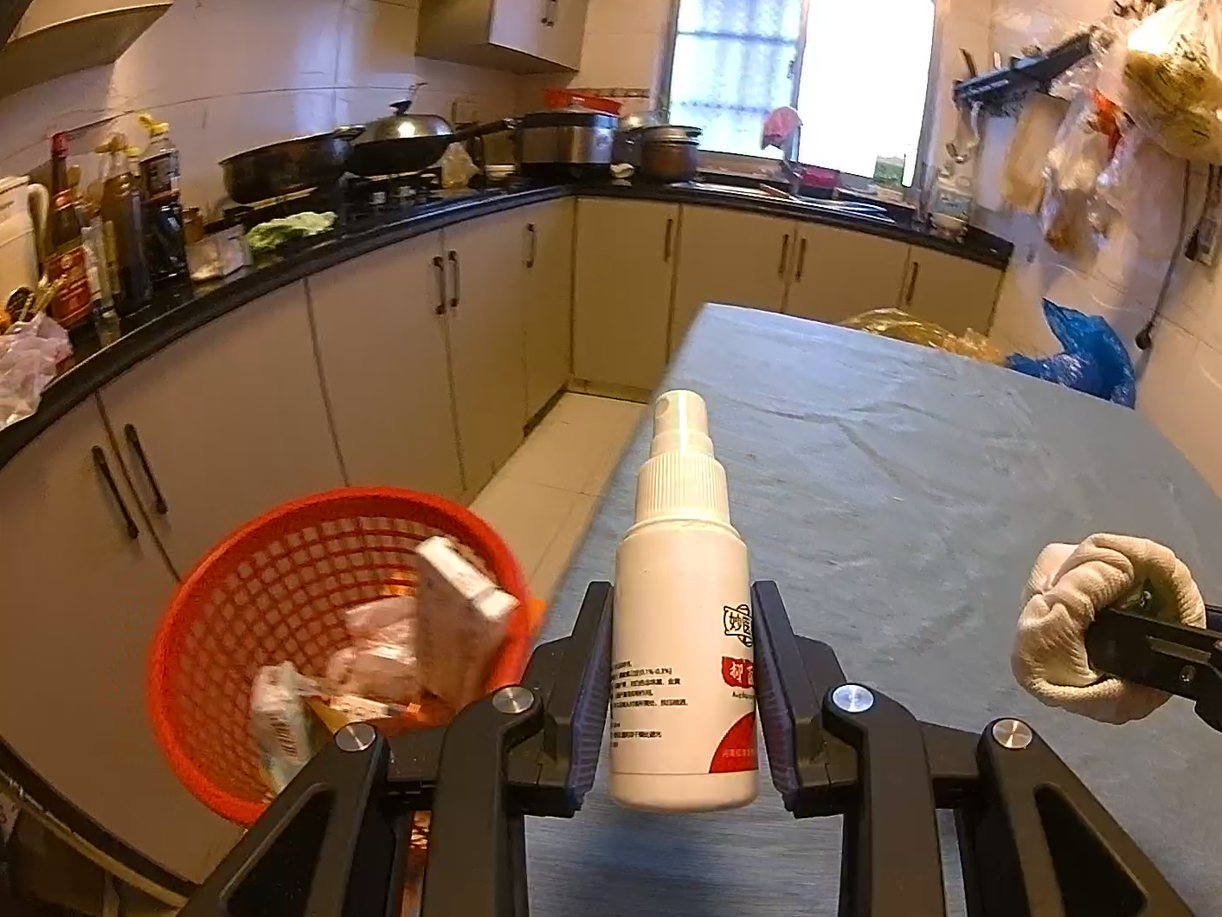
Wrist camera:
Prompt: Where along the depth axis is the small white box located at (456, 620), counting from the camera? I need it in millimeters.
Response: roughly 196 millimeters

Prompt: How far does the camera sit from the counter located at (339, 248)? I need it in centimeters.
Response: roughly 68 centimeters

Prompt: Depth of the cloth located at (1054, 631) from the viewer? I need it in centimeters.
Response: roughly 12 centimeters

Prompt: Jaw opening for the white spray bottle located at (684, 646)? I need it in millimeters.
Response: roughly 28 millimeters

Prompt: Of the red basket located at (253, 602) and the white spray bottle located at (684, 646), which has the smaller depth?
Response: the white spray bottle

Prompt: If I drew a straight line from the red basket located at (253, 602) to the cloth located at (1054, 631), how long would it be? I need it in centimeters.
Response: roughly 38 centimeters

